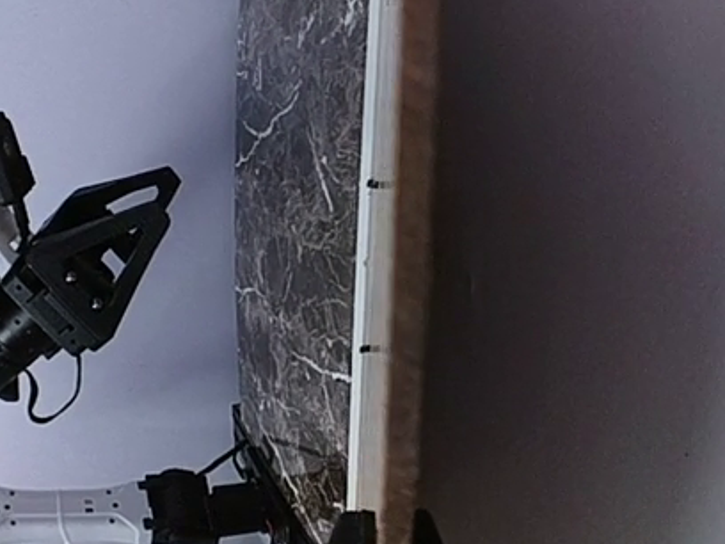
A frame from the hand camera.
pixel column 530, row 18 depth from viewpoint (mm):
225
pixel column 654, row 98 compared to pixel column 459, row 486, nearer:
pixel column 654, row 98
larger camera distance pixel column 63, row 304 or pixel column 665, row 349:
pixel column 63, row 304
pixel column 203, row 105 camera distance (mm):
791
